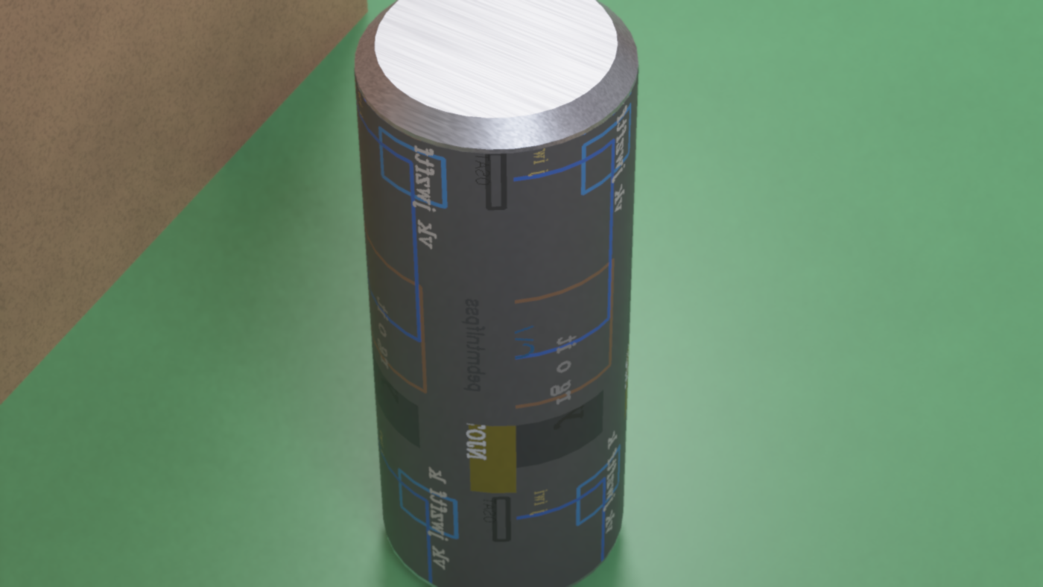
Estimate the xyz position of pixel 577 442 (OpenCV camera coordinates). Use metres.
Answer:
(0.011, 0.030, 0.504)

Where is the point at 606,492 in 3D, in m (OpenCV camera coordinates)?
(0.018, 0.042, 0.524)

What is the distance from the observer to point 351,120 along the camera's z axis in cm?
65.7

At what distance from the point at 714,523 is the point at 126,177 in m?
0.166

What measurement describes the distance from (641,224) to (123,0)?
0.466 feet

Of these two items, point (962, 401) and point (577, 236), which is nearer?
point (577, 236)

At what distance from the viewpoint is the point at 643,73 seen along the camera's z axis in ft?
2.200

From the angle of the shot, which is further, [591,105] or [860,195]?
[860,195]

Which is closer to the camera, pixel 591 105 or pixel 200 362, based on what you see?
pixel 591 105

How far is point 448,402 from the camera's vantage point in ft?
1.614

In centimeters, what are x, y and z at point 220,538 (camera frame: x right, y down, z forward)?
(-6.6, 5.4, 55.0)

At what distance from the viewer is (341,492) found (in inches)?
22.05

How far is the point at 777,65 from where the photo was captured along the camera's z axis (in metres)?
0.673

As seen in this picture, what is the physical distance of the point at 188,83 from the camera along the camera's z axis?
613mm

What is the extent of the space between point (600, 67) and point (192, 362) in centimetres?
17.4

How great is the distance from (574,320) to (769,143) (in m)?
0.183

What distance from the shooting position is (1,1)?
1.735 feet

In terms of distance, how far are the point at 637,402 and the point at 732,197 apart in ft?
0.255

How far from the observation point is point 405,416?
503 mm

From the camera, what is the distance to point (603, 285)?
48.1 cm

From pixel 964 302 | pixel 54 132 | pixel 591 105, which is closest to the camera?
pixel 591 105

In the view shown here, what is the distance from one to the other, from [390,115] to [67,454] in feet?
0.519

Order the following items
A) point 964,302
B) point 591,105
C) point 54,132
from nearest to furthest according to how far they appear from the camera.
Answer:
point 591,105 < point 54,132 < point 964,302
